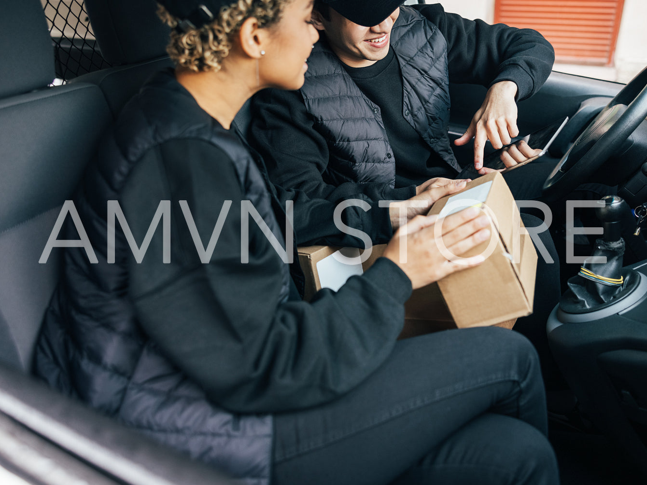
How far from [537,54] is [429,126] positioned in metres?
0.42

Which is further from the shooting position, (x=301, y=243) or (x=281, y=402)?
(x=301, y=243)

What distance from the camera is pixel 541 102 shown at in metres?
2.09

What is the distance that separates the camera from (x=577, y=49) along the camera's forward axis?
15.1 feet

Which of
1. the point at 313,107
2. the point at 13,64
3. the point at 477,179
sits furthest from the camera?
the point at 313,107

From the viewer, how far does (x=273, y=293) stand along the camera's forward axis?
808 millimetres

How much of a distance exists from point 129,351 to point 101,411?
98 mm

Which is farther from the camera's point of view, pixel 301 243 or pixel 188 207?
pixel 301 243

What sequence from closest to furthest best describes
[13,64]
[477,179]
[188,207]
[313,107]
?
[188,207] → [13,64] → [477,179] → [313,107]

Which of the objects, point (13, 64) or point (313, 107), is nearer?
point (13, 64)

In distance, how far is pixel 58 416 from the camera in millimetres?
575

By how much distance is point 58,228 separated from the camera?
964 millimetres

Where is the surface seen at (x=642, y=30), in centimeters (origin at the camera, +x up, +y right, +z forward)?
(154, 231, 387)

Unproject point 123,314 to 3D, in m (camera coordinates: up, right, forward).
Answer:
(-0.11, -0.30, 0.82)

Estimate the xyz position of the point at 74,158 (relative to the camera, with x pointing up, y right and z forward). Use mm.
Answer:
(158, -466, 1017)

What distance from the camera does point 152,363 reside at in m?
0.82

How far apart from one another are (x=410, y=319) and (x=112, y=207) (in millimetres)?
725

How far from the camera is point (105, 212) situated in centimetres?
80

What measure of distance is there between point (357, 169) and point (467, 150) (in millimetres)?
767

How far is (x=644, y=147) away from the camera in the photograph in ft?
4.19

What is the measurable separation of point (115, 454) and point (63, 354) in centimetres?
41

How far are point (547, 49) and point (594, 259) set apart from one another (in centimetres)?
87

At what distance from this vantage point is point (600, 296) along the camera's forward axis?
1.18 meters
